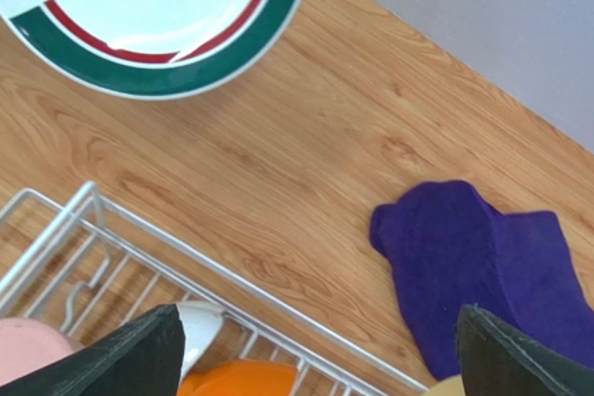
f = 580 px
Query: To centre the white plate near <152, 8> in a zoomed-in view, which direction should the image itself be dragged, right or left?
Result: right
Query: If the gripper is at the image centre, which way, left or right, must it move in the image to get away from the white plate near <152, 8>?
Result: right
